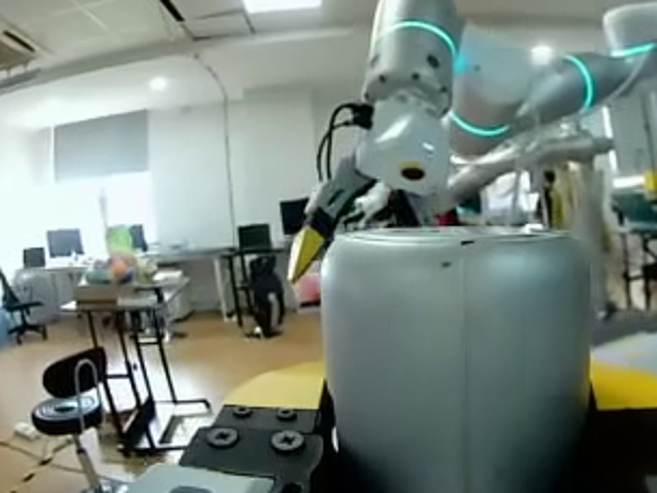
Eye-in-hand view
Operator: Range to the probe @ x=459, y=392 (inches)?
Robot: 2.7
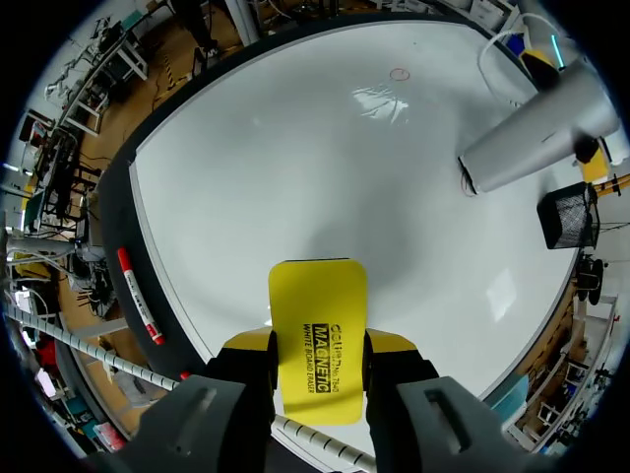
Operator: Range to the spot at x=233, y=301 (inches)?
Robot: 7.1
